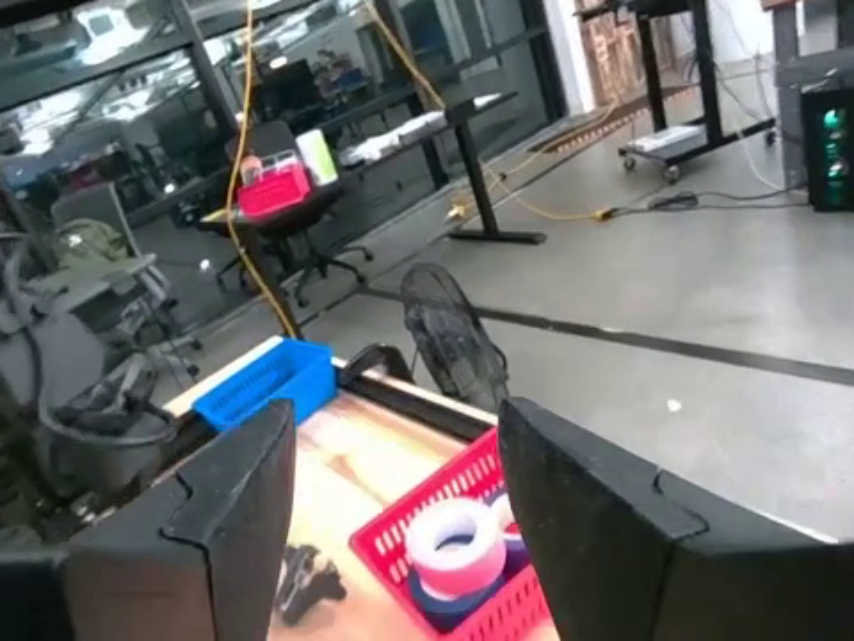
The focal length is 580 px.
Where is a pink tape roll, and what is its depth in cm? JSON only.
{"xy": [459, 568], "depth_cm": 34.0}
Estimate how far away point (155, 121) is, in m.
4.02
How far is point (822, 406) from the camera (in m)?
1.53
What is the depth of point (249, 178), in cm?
263.0
